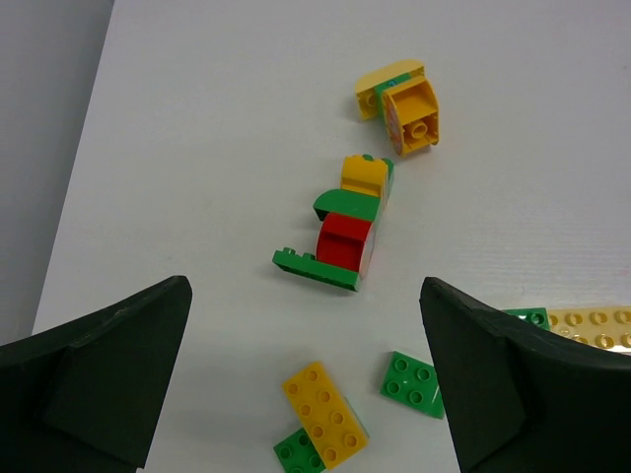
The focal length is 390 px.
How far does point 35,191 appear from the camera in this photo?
429 millimetres

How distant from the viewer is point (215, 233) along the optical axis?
1.142ft

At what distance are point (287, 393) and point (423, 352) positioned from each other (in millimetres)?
105

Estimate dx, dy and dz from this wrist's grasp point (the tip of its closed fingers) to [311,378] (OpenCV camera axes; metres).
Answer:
(0.001, 0.080, 0.121)

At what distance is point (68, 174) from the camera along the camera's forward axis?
0.466 m

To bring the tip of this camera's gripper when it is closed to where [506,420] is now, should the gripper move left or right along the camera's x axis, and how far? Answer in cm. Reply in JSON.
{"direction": "right", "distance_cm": 4.6}

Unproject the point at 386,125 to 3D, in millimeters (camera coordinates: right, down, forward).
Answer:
(60, -101, 335)

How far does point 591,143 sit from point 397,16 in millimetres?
220

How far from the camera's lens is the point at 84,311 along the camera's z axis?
0.344 m

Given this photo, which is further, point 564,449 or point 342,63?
point 342,63

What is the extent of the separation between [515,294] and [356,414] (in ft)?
0.490

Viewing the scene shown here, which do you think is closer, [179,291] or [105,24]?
[179,291]

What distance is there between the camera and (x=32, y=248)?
0.422 meters

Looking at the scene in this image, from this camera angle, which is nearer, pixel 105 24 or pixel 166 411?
pixel 166 411

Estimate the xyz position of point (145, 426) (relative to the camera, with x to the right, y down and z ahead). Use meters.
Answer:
(-0.051, 0.055, 0.113)

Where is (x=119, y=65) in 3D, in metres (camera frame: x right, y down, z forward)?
(-0.226, -0.200, 0.433)

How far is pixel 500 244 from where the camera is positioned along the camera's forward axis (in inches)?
11.90

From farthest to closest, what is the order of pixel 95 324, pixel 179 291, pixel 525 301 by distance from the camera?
pixel 525 301
pixel 179 291
pixel 95 324

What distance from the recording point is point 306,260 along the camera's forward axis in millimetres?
275

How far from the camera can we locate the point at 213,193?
361 mm

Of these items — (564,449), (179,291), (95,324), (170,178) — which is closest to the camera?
(564,449)

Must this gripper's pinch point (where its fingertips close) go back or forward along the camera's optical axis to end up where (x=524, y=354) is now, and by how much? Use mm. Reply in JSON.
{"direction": "back", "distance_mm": 75}

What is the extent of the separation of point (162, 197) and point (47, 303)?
143 mm

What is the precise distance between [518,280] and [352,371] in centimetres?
14.4

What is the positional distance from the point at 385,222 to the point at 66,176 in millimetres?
393

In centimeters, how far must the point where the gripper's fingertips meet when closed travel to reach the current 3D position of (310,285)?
17.0

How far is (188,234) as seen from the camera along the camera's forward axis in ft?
1.155
